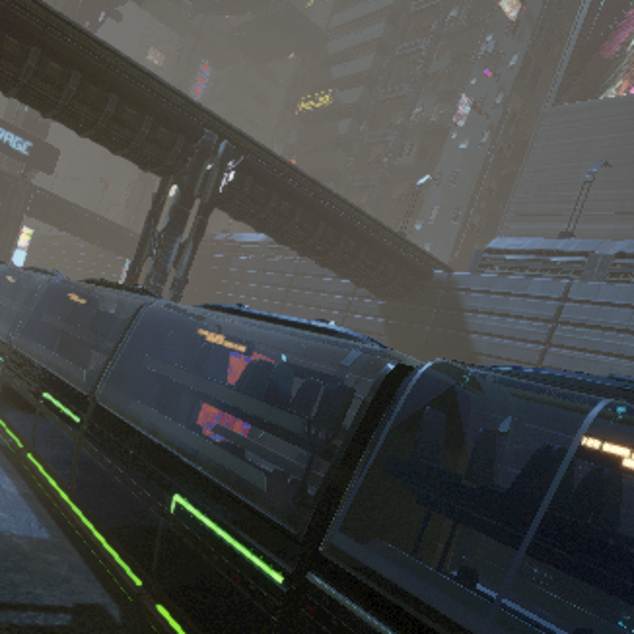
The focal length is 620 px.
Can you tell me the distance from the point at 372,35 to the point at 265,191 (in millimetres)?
41232

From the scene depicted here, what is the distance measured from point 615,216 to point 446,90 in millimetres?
21940

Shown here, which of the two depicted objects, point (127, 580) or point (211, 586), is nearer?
point (211, 586)

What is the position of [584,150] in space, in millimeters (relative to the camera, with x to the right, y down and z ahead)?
(16089, -9838, 42075)

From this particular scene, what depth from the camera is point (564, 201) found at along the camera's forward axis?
137ft

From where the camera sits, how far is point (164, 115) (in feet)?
72.8

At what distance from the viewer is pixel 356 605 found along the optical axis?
22.2 ft

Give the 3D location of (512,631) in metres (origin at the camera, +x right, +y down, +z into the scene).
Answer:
(1.83, 2.99, 5.79)

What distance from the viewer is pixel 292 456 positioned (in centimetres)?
3472

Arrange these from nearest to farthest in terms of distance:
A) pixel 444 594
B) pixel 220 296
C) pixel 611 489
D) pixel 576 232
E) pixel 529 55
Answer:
pixel 444 594, pixel 611 489, pixel 576 232, pixel 220 296, pixel 529 55

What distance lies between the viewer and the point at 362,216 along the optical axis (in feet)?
92.3

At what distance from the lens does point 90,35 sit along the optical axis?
19.5 m

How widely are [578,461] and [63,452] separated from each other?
18311mm

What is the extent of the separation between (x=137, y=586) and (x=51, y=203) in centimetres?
4260

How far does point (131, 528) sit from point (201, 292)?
3798 cm

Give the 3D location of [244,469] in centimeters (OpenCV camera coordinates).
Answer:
(-117, 242, 947)

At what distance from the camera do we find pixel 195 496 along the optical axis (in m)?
9.82

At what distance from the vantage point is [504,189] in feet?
162

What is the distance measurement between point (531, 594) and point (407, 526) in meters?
1.84

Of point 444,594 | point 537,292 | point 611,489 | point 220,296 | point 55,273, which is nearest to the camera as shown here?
point 444,594

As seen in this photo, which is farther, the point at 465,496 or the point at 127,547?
the point at 127,547

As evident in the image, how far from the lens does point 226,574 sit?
8.63m

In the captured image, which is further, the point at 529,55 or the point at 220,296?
the point at 529,55
